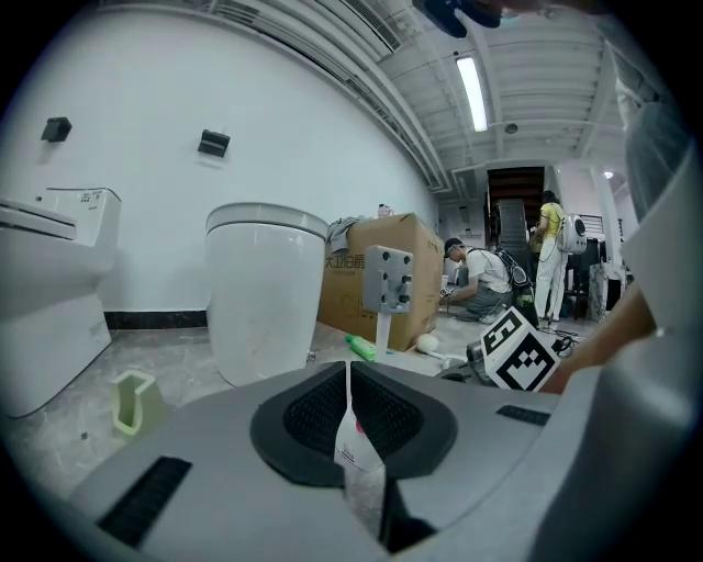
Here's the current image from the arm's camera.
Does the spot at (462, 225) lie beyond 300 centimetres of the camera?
yep
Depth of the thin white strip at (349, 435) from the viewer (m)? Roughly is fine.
about 0.29 metres
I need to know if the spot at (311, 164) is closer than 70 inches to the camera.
yep
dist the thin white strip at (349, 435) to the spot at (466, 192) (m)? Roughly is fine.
about 5.09 metres
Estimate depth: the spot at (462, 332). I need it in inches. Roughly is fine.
about 42 inches
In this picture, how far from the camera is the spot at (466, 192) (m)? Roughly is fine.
about 3.45 metres
